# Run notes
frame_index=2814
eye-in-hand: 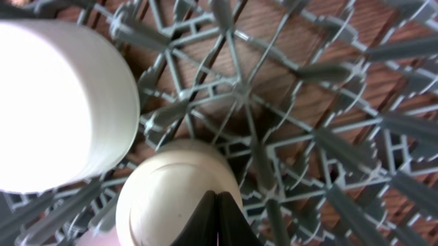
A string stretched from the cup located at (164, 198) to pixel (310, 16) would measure 16.2 cm.
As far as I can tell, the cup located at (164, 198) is 10.5 cm from the camera.
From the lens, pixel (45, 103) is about 11.5 cm away.
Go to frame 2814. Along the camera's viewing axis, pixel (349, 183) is 18.8 cm out.
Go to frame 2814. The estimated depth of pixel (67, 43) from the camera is 12.2 cm.
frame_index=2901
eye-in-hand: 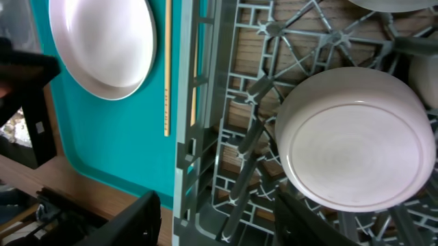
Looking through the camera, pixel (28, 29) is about 37.8 cm away.
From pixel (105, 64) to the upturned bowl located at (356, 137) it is 33.7 cm.
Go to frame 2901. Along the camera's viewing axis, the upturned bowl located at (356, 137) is 14.9 cm out.
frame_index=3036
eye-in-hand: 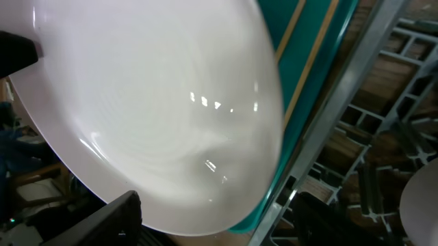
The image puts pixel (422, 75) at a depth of 18.0 cm.
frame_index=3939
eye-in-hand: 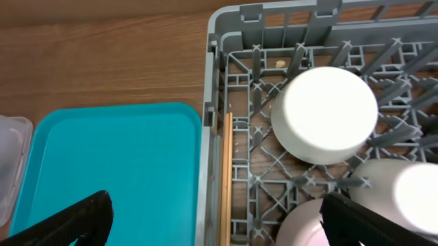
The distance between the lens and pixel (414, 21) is 28.2 cm.
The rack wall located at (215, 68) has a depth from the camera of 27.8 cm.
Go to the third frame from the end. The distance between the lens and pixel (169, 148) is 34.4 cm.
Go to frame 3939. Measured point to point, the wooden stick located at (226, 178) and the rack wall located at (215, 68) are 14.3 cm apart.
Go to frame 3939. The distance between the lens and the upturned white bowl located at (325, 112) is 23.5 cm.
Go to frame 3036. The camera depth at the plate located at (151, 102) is 12.6 cm.
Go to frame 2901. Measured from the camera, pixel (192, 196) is 26.5 cm away.
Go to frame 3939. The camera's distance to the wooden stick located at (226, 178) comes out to 29.2 cm.
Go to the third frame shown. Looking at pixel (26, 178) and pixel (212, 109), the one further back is pixel (26, 178).
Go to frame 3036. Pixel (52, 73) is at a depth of 15.8 cm.
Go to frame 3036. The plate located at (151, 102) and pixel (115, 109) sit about 3.4 cm from each other.
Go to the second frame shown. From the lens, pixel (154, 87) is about 31.7 cm away.
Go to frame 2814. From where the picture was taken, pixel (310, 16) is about 16.6 cm away.
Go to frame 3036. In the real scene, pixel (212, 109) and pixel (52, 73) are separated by 13.0 cm, point to point.
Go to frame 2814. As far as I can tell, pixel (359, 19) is 17.2 cm from the camera.
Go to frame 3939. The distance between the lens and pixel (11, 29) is 49.6 cm.
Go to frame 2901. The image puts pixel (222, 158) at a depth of 30.5 cm.
